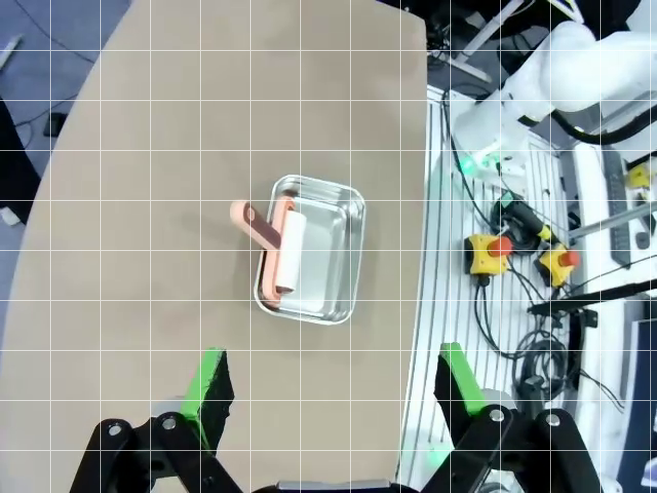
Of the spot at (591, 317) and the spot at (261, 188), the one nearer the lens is the spot at (261, 188).
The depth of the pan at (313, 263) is 520 millimeters.
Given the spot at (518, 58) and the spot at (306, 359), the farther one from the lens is the spot at (518, 58).
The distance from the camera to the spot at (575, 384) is 746 millimeters.
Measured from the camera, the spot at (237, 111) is 537 millimeters away.
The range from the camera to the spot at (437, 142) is 817 millimeters.
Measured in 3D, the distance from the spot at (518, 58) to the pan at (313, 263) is 2339 millimeters.
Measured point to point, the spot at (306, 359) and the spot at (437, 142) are 591 millimeters apart.
